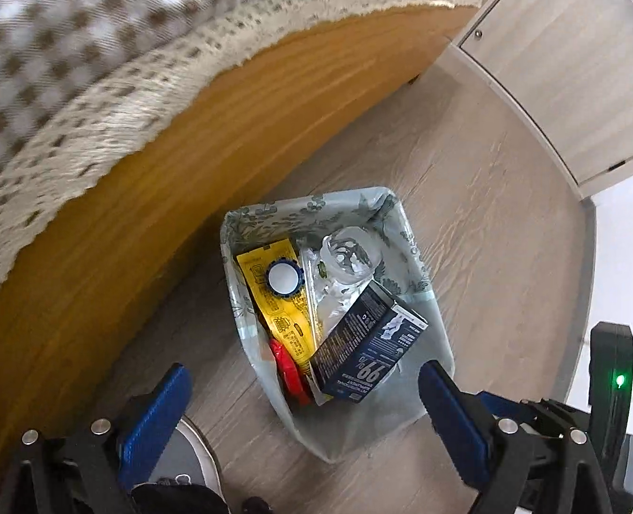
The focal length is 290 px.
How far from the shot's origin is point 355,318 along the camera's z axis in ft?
0.98

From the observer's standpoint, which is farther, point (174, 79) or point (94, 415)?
point (94, 415)

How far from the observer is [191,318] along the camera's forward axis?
39.9cm

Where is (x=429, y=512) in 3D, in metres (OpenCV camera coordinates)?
(0.251, 0.526, 0.398)

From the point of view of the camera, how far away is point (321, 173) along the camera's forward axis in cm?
53.7

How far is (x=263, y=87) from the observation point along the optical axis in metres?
0.18

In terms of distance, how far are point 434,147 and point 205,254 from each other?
58.9 centimetres

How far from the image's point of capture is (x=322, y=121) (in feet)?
1.21

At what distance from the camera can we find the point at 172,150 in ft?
0.49

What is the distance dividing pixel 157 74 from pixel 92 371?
36.4cm

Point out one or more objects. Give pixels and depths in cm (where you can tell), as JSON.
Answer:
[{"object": "bin", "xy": [435, 341], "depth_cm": 28.4}, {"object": "blue-rimmed cap", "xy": [283, 278], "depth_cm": 34.6}, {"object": "wooden floor", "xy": [487, 166], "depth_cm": 70.9}, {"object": "yellow packet", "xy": [279, 303], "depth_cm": 34.2}, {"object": "checked cloth", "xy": [23, 85]}]

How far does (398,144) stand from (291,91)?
46.8cm

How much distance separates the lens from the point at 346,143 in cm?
57.5

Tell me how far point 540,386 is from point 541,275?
319mm

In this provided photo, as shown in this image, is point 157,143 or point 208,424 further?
point 208,424

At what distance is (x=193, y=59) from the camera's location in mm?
94

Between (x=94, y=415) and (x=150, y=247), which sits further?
(x=94, y=415)

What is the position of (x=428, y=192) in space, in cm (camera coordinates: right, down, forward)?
(25.0, -14.7, 60.5)
